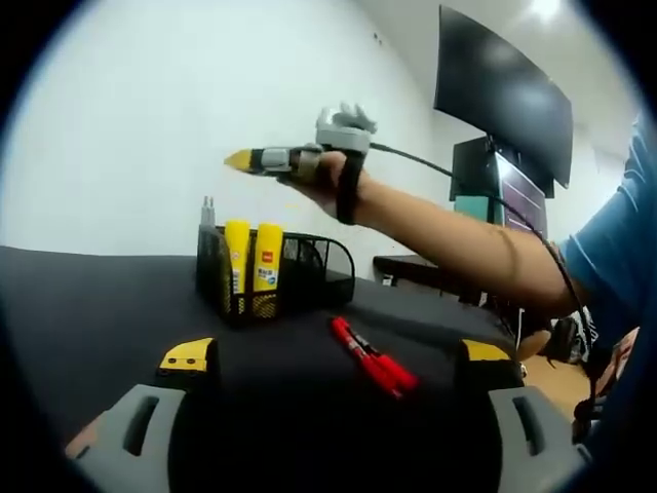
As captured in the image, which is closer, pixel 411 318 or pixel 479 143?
pixel 411 318

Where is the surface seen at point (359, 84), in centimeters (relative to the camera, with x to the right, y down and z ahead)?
(13.1, -81.1, 85.9)

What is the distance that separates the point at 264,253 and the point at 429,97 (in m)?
2.161

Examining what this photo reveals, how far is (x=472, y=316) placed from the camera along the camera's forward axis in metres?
0.321

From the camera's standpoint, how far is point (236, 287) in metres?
0.228

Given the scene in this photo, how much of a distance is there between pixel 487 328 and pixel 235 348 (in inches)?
13.78

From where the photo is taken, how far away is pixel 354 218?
0.811 ft

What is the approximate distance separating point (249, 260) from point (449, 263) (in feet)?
0.745

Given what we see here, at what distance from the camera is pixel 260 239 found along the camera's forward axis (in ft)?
0.766

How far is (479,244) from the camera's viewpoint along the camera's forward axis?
0.194 metres

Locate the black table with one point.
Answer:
(92, 308)

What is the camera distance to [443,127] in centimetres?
158.0

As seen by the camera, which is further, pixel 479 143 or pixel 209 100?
pixel 479 143

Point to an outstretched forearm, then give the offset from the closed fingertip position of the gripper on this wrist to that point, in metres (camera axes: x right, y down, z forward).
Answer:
[452,241], offset (0.127, -0.056, 0.079)

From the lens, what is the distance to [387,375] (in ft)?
0.504

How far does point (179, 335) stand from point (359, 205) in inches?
9.15

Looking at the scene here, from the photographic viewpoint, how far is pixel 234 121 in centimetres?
49.9

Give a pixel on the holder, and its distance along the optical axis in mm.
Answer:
[265,306], 239 mm

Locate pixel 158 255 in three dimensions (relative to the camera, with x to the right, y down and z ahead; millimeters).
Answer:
(-436, 20, 413)

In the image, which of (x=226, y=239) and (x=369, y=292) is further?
(x=369, y=292)
